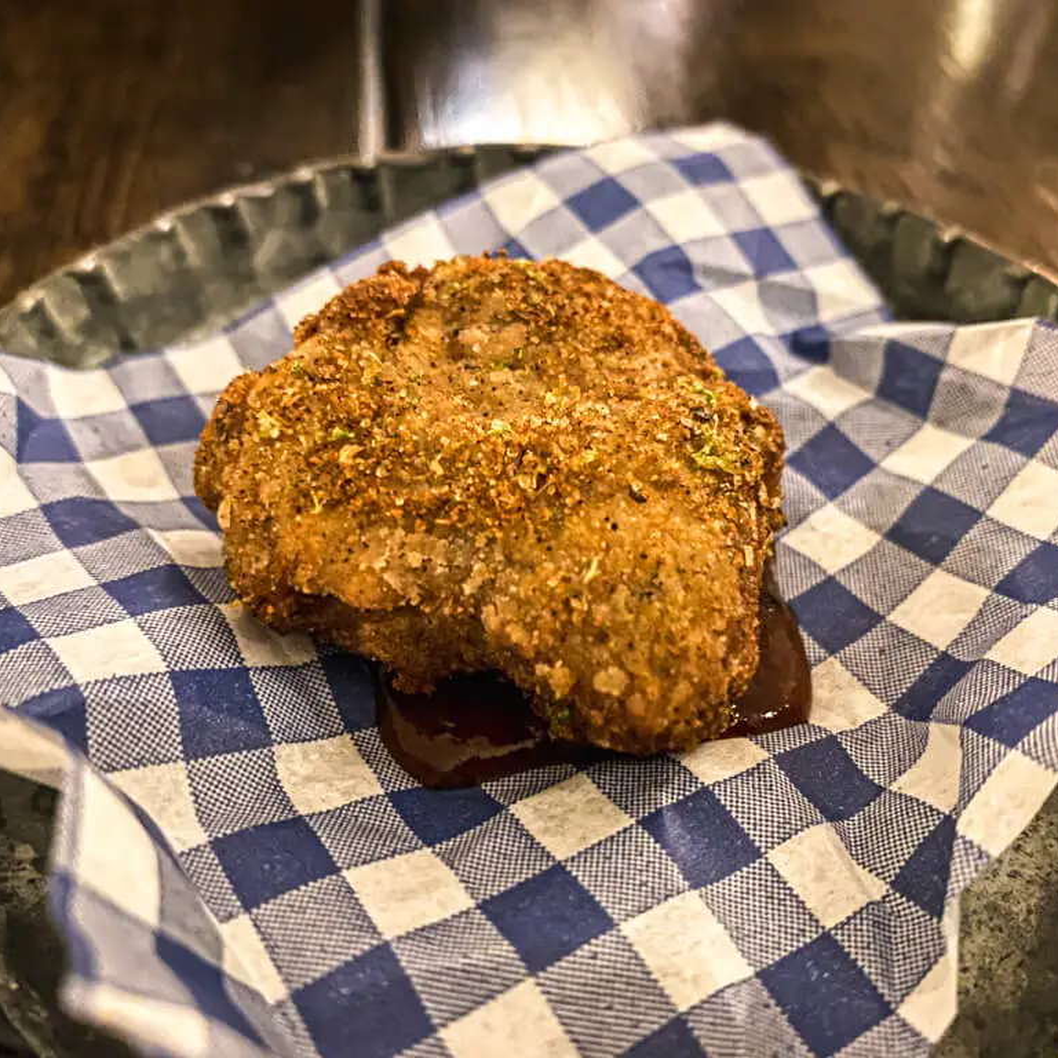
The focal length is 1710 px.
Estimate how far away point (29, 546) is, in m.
0.271
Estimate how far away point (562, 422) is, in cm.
26.6
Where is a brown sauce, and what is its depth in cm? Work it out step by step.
Pixel: (520, 737)
Opposite edges: (385, 741), (807, 672)
Apparent size = √((807 − 385)² + (741 − 672)²) = 428 px
True size ≈ 6.6 cm
Depth = focal length × true size / apparent size = 1710 × 6.6 / 428 = 26.4 cm
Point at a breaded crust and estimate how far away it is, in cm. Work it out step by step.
Pixel: (509, 493)
Opposite edges: (225, 393), (758, 583)
Apparent size = √((758 − 225)² + (583 − 393)²) = 566 px
True size ≈ 8.6 cm
Depth = focal length × true size / apparent size = 1710 × 8.6 / 566 = 26.0 cm
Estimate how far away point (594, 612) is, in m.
0.249
